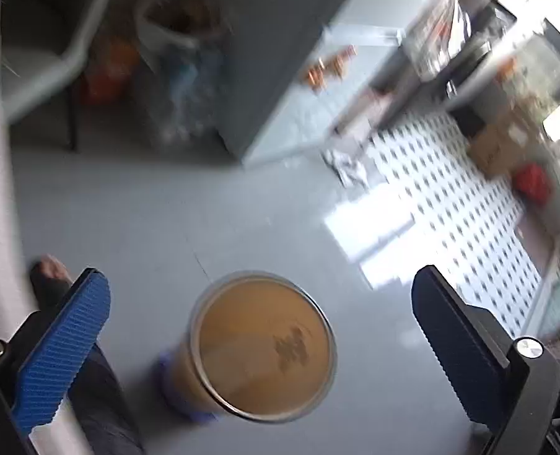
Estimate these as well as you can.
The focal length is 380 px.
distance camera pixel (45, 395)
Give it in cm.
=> Maybe 7.0 centimetres.
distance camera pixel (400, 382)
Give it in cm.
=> Maybe 116.2 centimetres.
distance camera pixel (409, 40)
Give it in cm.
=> Maybe 124.1 centimetres.
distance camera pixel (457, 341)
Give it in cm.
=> Maybe 8.6 centimetres.
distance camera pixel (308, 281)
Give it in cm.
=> Maybe 119.3 centimetres.
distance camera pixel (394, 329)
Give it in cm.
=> Maybe 126.2 centimetres.
